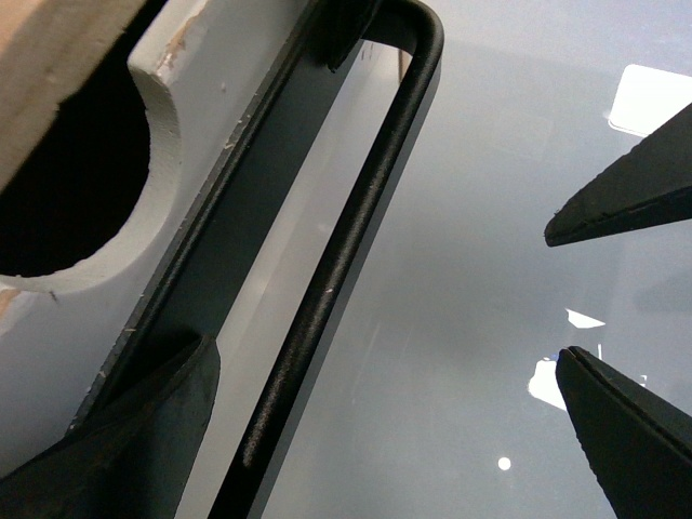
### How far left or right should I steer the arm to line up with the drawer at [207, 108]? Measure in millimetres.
For the drawer at [207, 108]: 36 millimetres to the left.

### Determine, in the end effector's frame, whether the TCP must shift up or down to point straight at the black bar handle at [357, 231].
For pointing at the black bar handle at [357, 231], the required vertical shift in the gripper's own frame is up.

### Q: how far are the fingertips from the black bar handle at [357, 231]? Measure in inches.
My estimate: 1.2 inches.

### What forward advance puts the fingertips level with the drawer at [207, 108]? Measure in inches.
I'd say 0.5 inches.

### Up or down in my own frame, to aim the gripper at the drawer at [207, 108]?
In the tool frame, pointing straight at the drawer at [207, 108] requires the gripper to move up.

